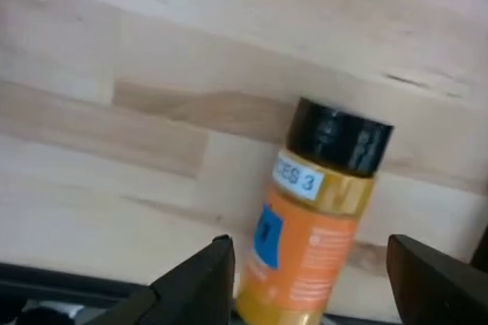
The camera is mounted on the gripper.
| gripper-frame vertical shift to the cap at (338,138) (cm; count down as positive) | -2 |
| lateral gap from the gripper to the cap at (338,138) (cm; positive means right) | 1 |
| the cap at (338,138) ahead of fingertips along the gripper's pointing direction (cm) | 6 |
